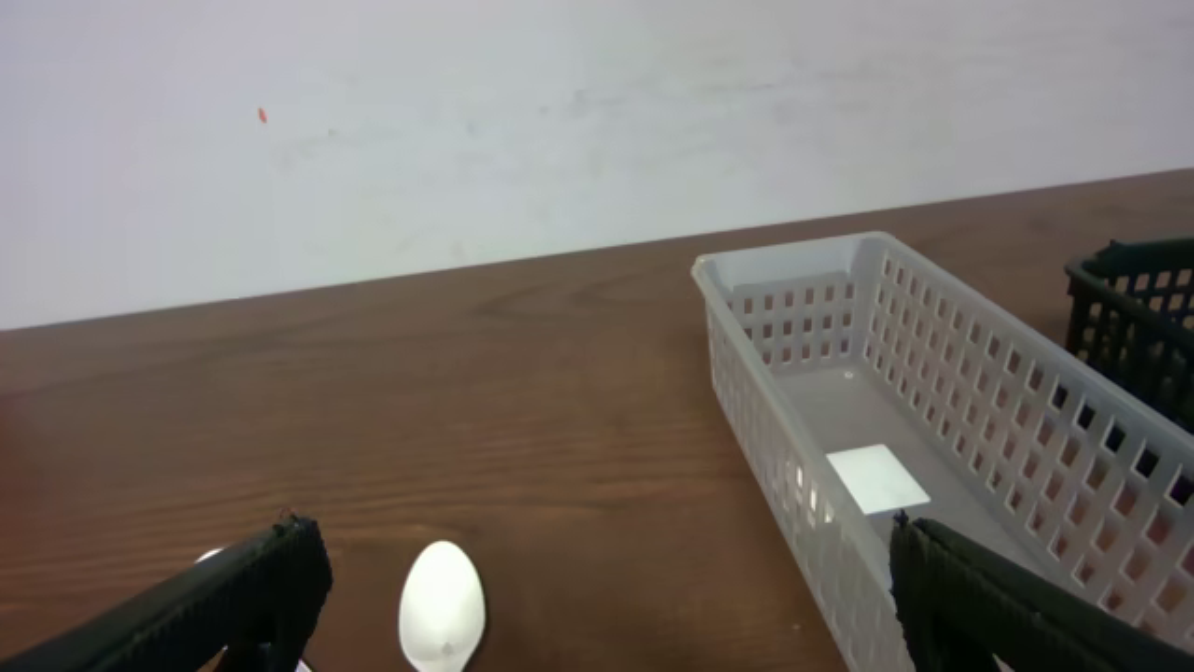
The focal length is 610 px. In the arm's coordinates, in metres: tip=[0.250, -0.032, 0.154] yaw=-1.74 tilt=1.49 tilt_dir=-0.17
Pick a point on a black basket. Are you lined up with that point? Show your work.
Black basket: pixel (1129, 336)
Where the gripper would land if lowered straight down: below the picture
Offset right in the picture ≈ 0.275 m
Offset up in the picture ≈ 0.209 m
Picture right, in the arm's axes = (cos(yaw), sin(yaw)) = (cos(-1.74), sin(-1.74)) = (-0.168, -0.986)
Picture up, in the arm's axes = (-sin(yaw), cos(yaw)) = (0.986, -0.168)
Move = offset right × picture right + offset up × picture up = 0.275 × (-0.168, -0.986) + 0.209 × (0.986, -0.168) = (0.160, -0.306) m
New position = tip + move = (0.250, -0.032) + (0.160, -0.306) = (0.410, -0.338) m
Distance to move = √(0.160² + (-0.306)²) = 0.345 m
Lined up (within 0.02 m)? 0.345 ≥ 0.02, so no
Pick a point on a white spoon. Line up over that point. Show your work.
White spoon: pixel (441, 607)
Where the gripper would land if lowered straight down: below the picture
Offset right in the picture ≈ -0.086 m
Offset up in the picture ≈ 0.111 m
Picture right, in the arm's axes = (cos(yaw), sin(yaw)) = (cos(-1.74), sin(-1.74)) = (-0.168, -0.986)
Picture up, in the arm's axes = (-sin(yaw), cos(yaw)) = (0.986, -0.168)
Move = offset right × picture right + offset up × picture up = -0.086 × (-0.168, -0.986) + 0.111 × (0.986, -0.168) = (0.124, 0.066) m
New position = tip + move = (0.250, -0.032) + (0.124, 0.066) = (0.374, 0.034) m
Distance to move = √(0.124² + 0.066²) = 0.140 m
Already lined up (within 0.02 m)? 0.140 ≥ 0.02, so no
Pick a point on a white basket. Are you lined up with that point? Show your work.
White basket: pixel (868, 355)
Where the gripper would land if lowered straight down: below the picture
Offset right in the picture ≈ 0.170 m
Offset up in the picture ≈ 0.281 m
Picture right, in the arm's axes = (cos(yaw), sin(yaw)) = (cos(-1.74), sin(-1.74)) = (-0.168, -0.986)
Picture up, in the arm's axes = (-sin(yaw), cos(yaw)) = (0.986, -0.168)
Move = offset right × picture right + offset up × picture up = 0.170 × (-0.168, -0.986) + 0.281 × (0.986, -0.168) = (0.249, -0.215) m
New position = tip + move = (0.250, -0.032) + (0.249, -0.215) = (0.499, -0.247) m
Distance to move = √(0.249² + (-0.215)²) = 0.329 m
Lined up (within 0.02 m)? 0.329 ≥ 0.02, so no
